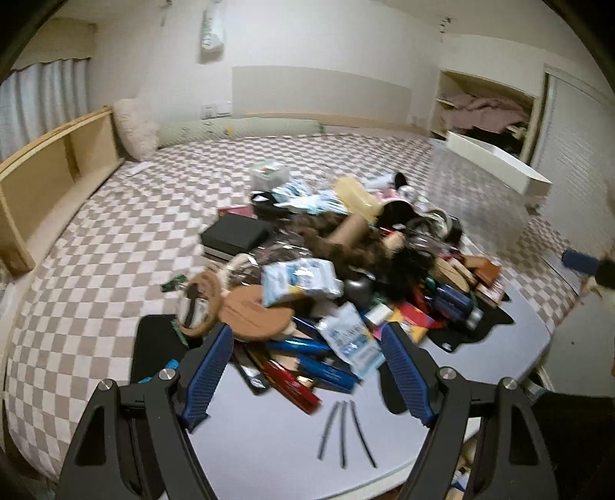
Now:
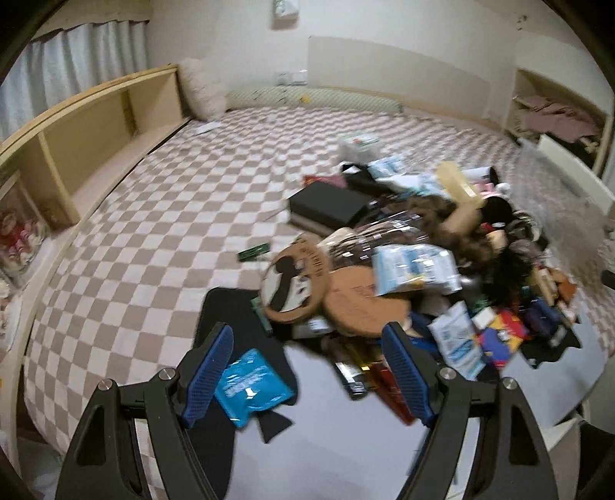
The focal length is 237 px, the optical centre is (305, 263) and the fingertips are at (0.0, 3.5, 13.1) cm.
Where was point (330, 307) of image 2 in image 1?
[223, 320]
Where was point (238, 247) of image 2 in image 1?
[162, 280]
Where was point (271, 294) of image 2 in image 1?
[184, 315]
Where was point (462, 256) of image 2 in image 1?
[346, 263]
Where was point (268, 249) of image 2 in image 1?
[185, 279]
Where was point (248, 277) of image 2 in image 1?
[169, 304]
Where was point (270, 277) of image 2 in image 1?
[182, 302]
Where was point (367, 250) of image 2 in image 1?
[258, 269]
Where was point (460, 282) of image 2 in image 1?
[341, 286]
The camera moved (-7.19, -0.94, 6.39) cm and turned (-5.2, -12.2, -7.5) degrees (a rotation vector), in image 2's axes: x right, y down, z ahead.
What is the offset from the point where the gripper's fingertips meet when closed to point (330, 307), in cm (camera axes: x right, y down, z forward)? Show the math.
Same point in image 1: (223, 320)
Lens distortion: too large to triangulate
Estimated depth ≈ 22.8 cm
Right of the camera = (x - centre x) * depth / focal length = (330 - 305) * 22.8 / 237 = 2.4 cm
Down from the camera = (y - centre y) * depth / focal length = (307 - 263) * 22.8 / 237 = 4.2 cm
From the fingertips = (right, down, depth) - fingertips = (2.4, 4.2, 22.8) - (0.0, 3.5, 13.1) = (2.4, 0.7, 9.7) cm
Between the fingers? no
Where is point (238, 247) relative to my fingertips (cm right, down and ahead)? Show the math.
Same point in image 1: (162, 280)
Lens distortion: too large to triangulate
Estimated depth ≈ 36.5 cm
Right of the camera ≈ -10.5 cm
Down from the camera ≈ -2.7 cm
From the fingertips = (right, down, depth) - fingertips = (-10.5, -2.7, 36.5) - (0.0, 3.5, 13.1) = (-10.5, -6.2, 23.4) cm
Between the fingers? no
